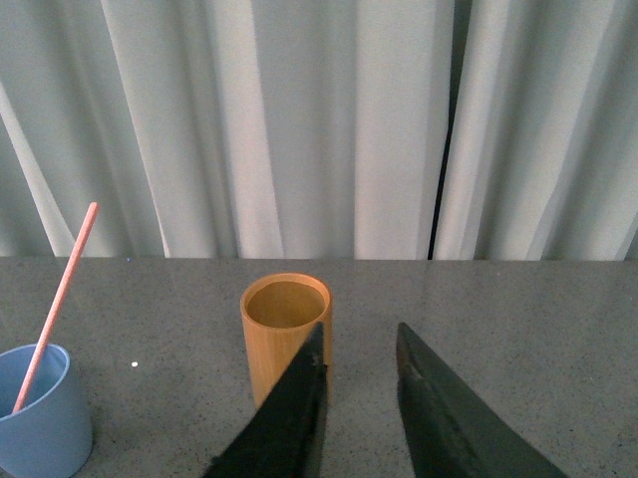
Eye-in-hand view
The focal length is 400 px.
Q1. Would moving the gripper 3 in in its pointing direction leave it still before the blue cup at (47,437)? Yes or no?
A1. yes

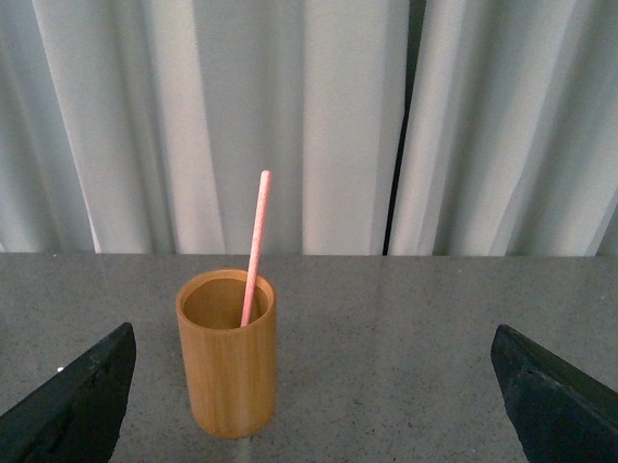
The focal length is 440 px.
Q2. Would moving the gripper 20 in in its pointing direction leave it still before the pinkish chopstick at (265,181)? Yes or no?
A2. no

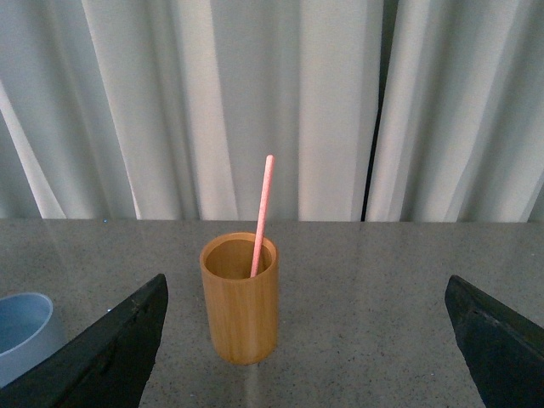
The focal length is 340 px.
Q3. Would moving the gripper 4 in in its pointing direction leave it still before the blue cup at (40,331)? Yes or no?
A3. yes

